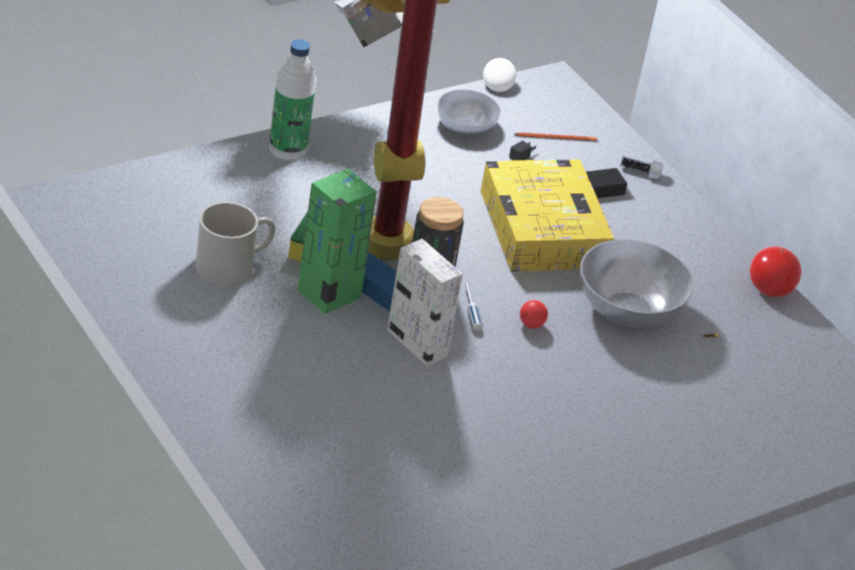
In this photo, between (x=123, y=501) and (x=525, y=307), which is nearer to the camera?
(x=123, y=501)

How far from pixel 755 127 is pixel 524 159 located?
1.433ft

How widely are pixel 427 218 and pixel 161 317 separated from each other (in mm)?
416

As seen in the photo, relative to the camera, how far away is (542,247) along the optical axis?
11.305 ft

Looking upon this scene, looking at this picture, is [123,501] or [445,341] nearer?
[123,501]

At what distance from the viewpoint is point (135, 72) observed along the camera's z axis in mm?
5192

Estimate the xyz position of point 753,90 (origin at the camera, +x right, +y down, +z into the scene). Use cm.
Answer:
(55.6, -33.2, 382.5)

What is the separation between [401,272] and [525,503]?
0.397 m

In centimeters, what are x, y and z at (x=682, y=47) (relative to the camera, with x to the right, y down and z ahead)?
(45.2, -42.1, 396.8)

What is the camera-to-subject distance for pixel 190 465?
2718mm

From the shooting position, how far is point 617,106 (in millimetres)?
5356

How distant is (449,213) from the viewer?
3.325 meters

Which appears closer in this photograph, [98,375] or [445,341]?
[98,375]

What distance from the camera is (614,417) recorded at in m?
3.238

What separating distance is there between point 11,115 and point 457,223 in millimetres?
1965

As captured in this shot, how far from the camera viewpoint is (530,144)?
373.5 centimetres

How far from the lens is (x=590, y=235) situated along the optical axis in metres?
3.463

